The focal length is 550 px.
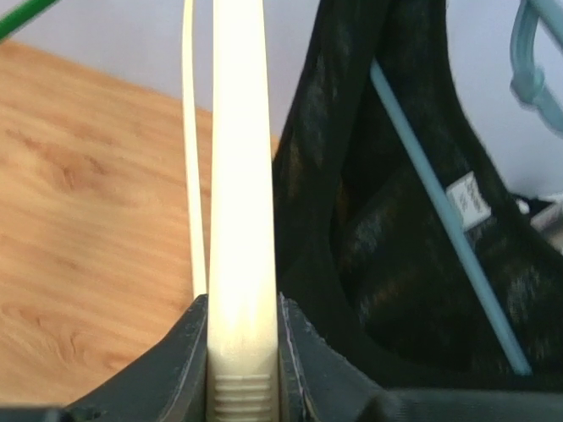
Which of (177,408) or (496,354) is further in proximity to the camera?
(496,354)

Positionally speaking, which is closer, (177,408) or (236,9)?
(177,408)

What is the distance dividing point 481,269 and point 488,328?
0.026 metres

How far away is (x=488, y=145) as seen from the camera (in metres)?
0.647

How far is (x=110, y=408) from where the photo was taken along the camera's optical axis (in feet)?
0.235

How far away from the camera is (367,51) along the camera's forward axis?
0.953ft

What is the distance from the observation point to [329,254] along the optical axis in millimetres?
343

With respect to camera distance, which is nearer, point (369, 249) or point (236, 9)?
point (236, 9)

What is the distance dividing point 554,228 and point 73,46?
0.603 metres

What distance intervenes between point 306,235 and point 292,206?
0.100 feet

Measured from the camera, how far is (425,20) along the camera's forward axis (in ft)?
0.879

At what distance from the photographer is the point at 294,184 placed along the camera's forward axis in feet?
1.266

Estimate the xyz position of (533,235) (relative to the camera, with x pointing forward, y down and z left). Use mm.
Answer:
(226, 10, -101)

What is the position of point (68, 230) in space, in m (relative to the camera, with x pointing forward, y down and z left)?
(0.598, 0.022, 0.239)

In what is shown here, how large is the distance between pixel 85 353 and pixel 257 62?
0.480 m

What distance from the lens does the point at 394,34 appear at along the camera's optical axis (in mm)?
283

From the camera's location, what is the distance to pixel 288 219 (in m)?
0.397

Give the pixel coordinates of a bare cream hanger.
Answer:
(243, 170)
